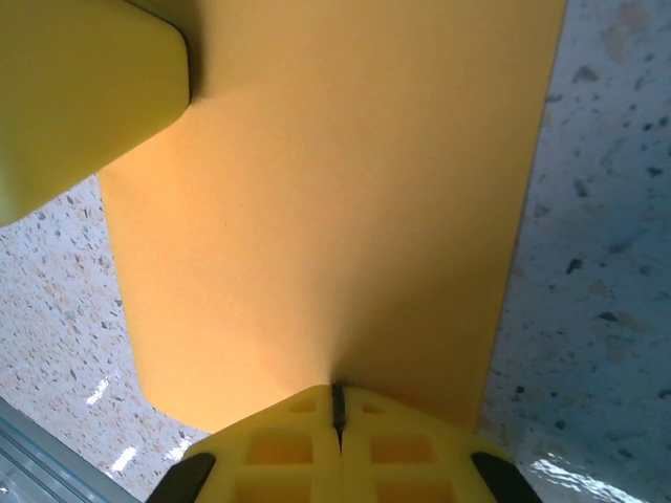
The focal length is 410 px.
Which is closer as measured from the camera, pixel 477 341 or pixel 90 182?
pixel 477 341

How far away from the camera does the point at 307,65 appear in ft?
0.217

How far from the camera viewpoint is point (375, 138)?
66 millimetres

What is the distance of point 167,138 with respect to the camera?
0.087 m

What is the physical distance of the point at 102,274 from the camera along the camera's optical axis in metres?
0.124

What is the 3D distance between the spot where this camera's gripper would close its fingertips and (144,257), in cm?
6.4

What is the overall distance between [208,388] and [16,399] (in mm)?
174

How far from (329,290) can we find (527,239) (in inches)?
1.49

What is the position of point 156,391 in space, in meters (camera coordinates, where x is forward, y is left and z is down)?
(0.134, 0.059, 0.045)

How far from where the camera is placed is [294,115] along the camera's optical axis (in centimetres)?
7.1

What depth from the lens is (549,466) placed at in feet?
0.241

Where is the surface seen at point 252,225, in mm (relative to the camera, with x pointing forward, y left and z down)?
(85, 18, -6)

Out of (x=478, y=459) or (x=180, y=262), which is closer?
(x=478, y=459)

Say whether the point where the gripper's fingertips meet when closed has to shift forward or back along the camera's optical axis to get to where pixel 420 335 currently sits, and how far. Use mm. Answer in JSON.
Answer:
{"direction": "back", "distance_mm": 17}

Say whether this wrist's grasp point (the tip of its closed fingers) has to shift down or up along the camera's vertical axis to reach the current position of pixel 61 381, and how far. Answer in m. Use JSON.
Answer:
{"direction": "down", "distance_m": 0.020}

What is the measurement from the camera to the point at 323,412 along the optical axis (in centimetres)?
7.7

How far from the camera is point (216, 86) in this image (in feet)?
0.249

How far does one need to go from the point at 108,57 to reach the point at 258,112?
24 mm

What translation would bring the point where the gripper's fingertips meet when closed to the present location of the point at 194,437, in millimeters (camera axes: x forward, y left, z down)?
(43, 49, 26)

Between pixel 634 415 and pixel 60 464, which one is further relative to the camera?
pixel 60 464

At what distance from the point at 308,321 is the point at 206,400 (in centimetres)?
5.4

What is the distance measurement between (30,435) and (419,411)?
260 mm

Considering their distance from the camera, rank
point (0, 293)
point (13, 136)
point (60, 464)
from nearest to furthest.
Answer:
point (13, 136)
point (0, 293)
point (60, 464)

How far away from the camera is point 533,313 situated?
0.211 ft

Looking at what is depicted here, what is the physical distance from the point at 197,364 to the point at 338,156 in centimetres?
7.6

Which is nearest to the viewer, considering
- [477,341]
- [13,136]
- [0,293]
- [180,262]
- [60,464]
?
[13,136]

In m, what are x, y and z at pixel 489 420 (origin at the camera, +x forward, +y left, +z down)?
(0.076, -0.028, 0.031)
